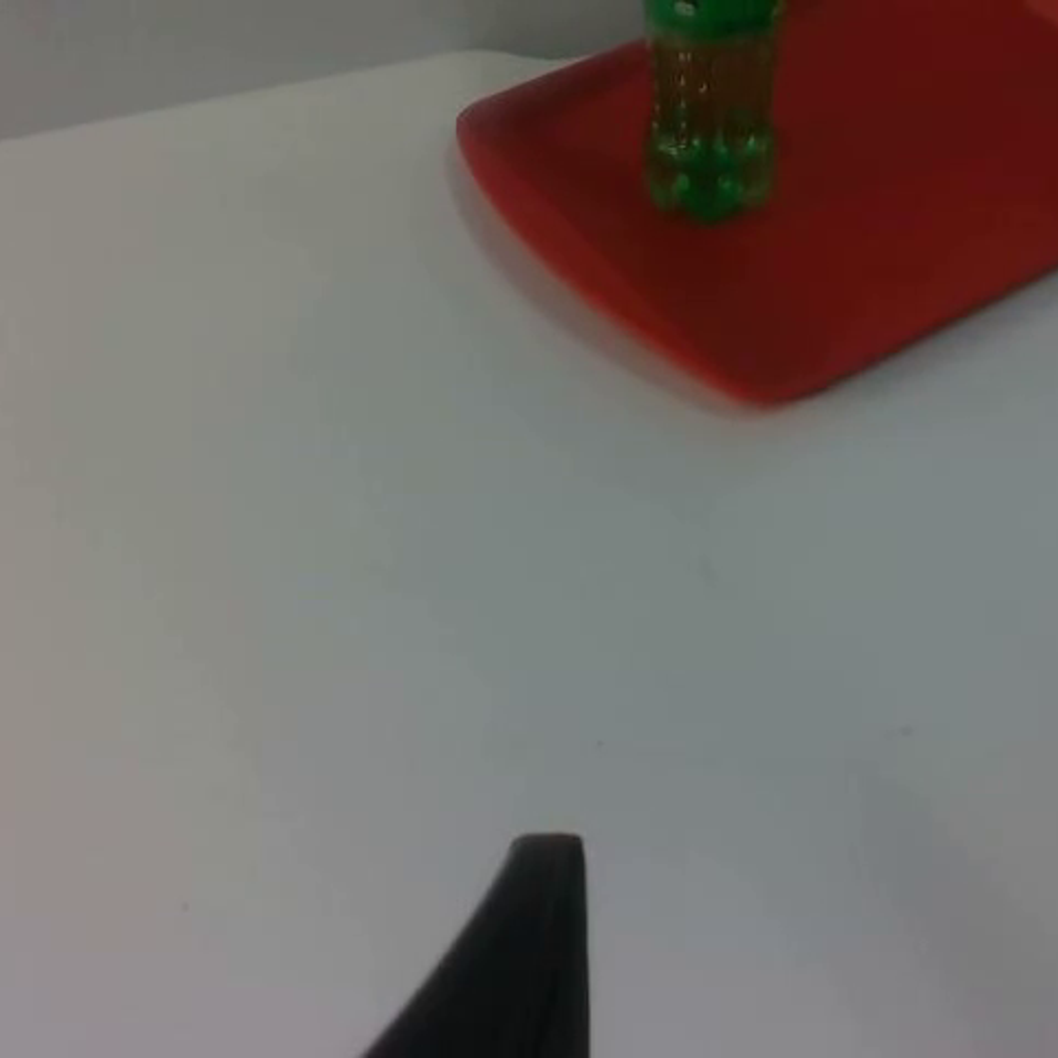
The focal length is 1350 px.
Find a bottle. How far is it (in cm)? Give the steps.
Position in the image: (710, 148)
Edges: (653, 111), (770, 111)
Span in pixels = 770 - 653 = 117 px
Real span ~ 5.2 cm
Depth = focal length * real span / span in pixels = 1350 * 5.2 / 117 = 60.0 cm
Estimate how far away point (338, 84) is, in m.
0.724
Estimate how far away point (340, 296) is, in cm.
61.3
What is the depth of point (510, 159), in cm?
64.0
